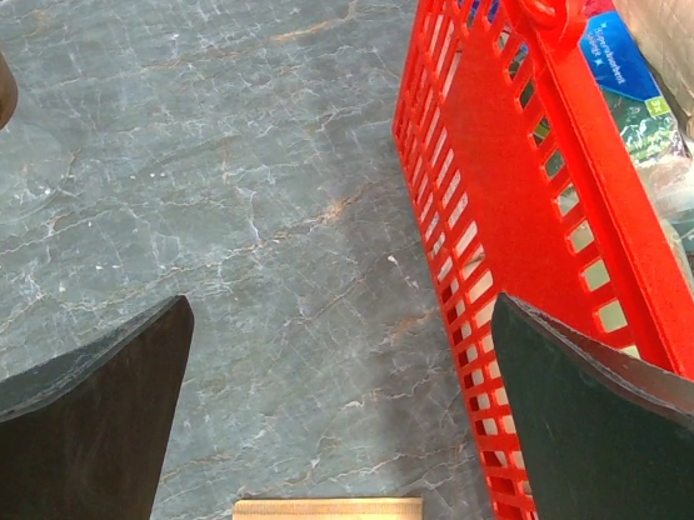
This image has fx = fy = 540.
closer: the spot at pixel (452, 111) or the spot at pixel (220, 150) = spot at pixel (452, 111)
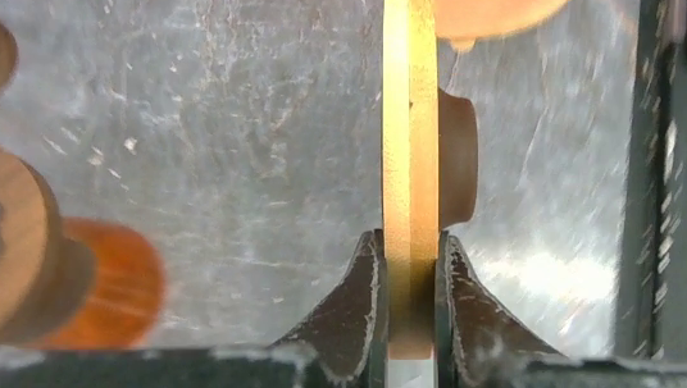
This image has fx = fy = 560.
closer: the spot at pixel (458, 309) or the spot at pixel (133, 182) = spot at pixel (458, 309)
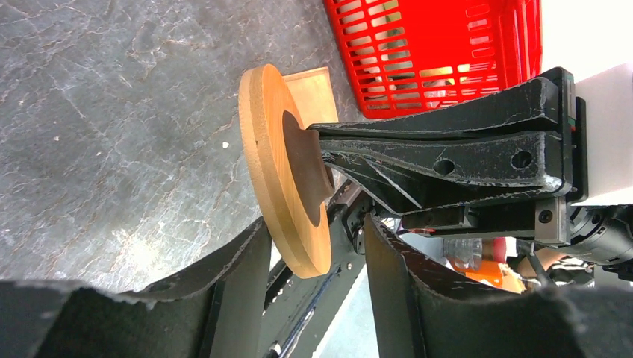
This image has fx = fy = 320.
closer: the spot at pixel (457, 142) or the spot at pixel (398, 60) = spot at pixel (457, 142)
